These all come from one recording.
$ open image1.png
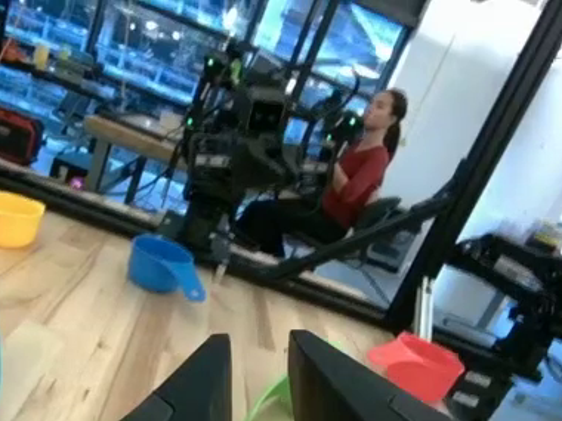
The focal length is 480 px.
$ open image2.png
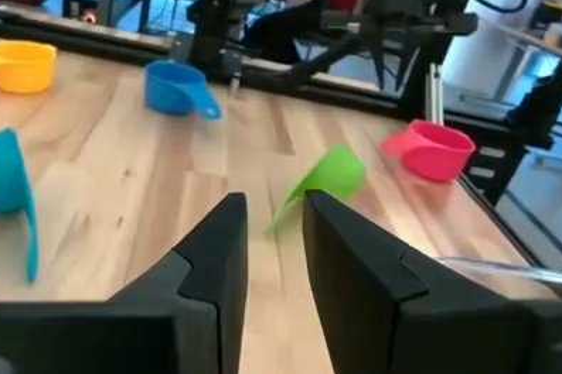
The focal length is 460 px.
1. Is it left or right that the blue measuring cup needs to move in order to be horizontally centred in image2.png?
right
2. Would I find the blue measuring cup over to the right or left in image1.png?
left
